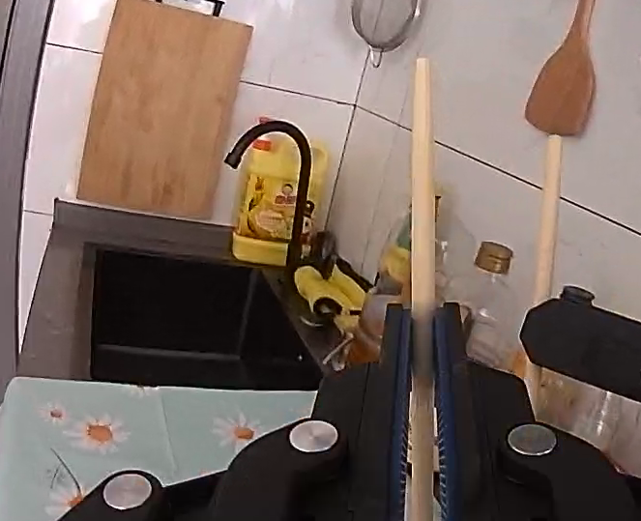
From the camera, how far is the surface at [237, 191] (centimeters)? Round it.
111 centimeters
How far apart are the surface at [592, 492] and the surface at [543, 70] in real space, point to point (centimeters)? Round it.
64 centimeters
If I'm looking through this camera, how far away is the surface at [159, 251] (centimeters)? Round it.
103 centimeters
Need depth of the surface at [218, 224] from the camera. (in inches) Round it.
44 inches
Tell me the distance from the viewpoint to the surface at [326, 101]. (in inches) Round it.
44 inches
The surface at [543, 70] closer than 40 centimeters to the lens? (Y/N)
N
